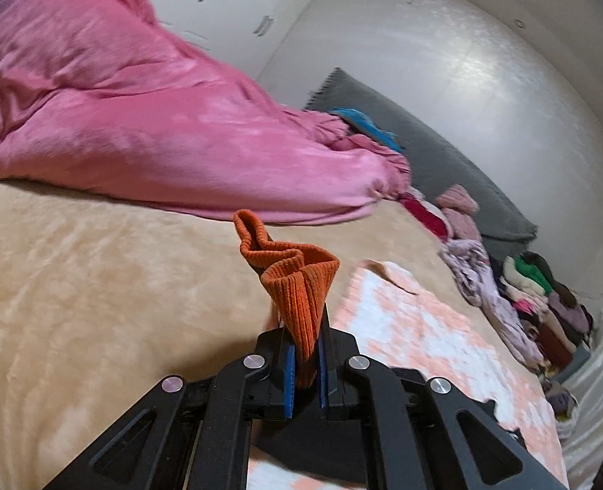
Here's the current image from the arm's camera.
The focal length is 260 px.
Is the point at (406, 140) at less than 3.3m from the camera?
Yes.
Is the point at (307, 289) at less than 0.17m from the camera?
Yes.
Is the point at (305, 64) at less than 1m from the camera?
No.
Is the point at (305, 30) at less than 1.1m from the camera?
No.
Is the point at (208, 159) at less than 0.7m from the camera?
Yes.
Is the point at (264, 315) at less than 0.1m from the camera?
No.
